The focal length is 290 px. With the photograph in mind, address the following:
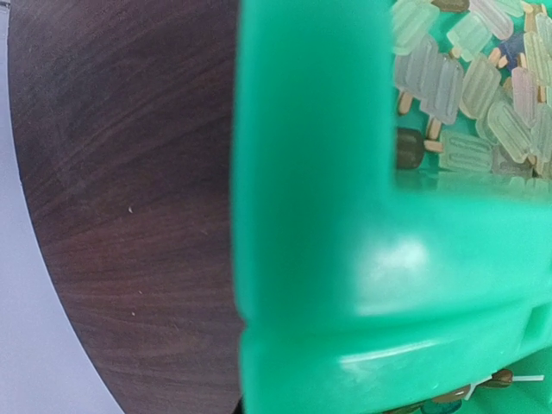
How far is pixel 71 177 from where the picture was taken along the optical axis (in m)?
0.188

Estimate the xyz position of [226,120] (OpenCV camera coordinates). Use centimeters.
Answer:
(-3.1, -5.2, 15.2)

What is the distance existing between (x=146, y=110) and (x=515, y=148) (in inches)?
7.90

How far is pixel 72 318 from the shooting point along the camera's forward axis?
0.230 meters

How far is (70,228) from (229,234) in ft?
0.500

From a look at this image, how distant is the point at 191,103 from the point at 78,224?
14.2cm

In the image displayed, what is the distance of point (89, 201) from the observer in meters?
0.188

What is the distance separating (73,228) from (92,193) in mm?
44

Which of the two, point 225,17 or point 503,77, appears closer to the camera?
point 503,77

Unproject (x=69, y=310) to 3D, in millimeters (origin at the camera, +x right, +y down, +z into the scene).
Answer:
(-216, 96, 229)

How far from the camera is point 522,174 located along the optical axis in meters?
0.098

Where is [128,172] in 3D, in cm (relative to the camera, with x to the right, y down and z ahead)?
(-10.2, -2.9, 17.3)

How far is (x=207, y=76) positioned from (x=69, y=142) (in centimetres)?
13.2

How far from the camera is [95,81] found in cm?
16.5

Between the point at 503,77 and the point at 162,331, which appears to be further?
the point at 162,331

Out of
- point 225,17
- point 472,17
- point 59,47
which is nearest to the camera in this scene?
point 472,17

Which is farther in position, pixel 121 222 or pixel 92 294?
pixel 92 294

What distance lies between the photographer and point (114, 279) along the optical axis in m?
0.199

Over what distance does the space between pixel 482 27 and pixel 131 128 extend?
20.2 centimetres

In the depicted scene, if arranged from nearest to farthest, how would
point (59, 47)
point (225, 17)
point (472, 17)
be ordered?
point (472, 17) → point (225, 17) → point (59, 47)

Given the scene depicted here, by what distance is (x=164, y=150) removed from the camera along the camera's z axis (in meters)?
0.164

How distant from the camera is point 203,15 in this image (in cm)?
14.0

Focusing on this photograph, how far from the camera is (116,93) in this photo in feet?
0.536
